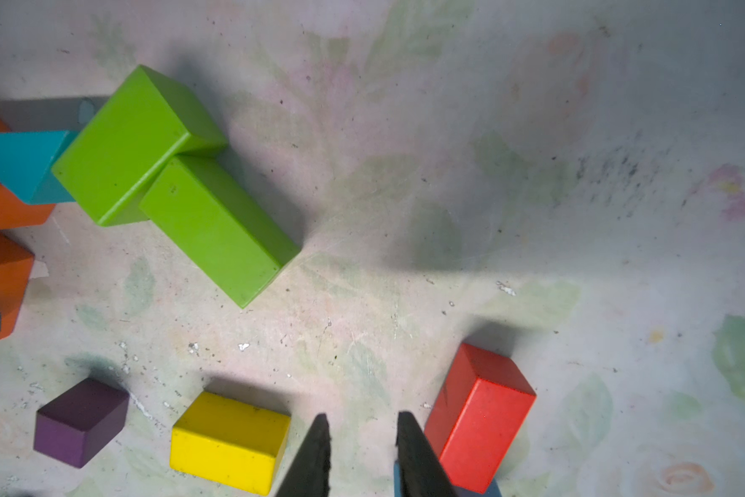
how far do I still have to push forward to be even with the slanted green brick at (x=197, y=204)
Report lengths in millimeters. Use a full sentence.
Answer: Along the gripper's pointing direction, the slanted green brick at (x=197, y=204) lies ahead of the fingertips by 54 millimeters.
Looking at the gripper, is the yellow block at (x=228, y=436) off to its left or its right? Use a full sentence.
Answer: With respect to the fingers, the yellow block at (x=228, y=436) is located on the left.
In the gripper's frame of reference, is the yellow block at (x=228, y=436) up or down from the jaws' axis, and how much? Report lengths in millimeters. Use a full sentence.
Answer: The up/down offset of the yellow block at (x=228, y=436) from the tool axis, in the gripper's own frame, is 64 millimeters down.
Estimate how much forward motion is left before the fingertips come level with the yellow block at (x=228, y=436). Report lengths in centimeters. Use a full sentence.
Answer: Along the gripper's pointing direction, the yellow block at (x=228, y=436) lies ahead of the fingertips by 3.6 centimeters.
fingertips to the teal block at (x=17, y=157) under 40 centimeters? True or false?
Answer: true
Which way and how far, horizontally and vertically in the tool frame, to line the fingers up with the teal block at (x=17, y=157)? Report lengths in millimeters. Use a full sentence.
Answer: The alignment correction needed for the teal block at (x=17, y=157) in the gripper frame is 145 millimeters to the left and 70 millimeters up.
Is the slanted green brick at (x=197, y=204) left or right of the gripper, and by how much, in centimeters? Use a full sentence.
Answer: The lateral offset of the slanted green brick at (x=197, y=204) from the gripper fingertips is 6.8 centimeters to the left.
